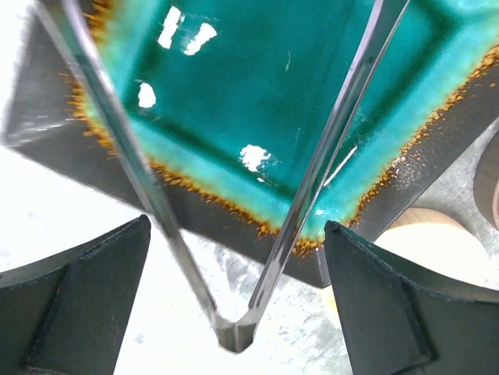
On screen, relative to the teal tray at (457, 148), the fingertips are lower.
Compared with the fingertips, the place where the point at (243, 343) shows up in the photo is lower.
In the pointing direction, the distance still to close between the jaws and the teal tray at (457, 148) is 4.0 centimetres.
